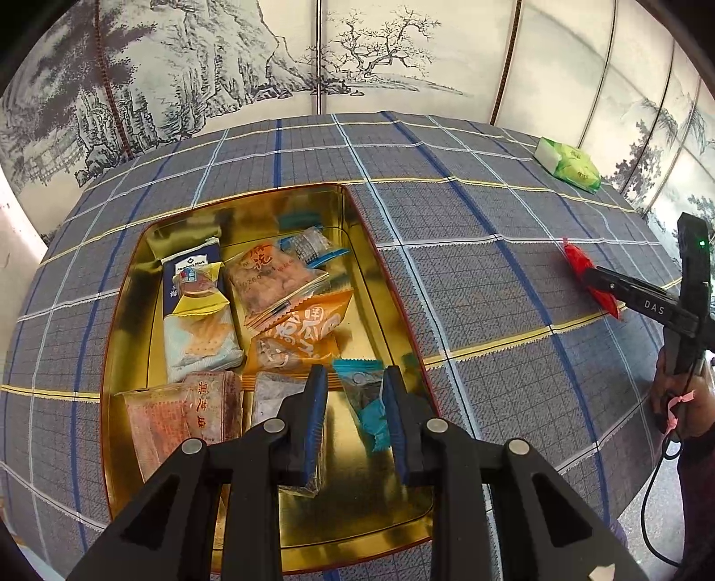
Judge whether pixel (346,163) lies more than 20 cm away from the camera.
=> yes
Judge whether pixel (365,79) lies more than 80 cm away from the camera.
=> no
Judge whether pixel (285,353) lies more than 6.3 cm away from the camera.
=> yes
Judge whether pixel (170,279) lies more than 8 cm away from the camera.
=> yes
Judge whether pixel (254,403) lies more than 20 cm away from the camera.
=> no
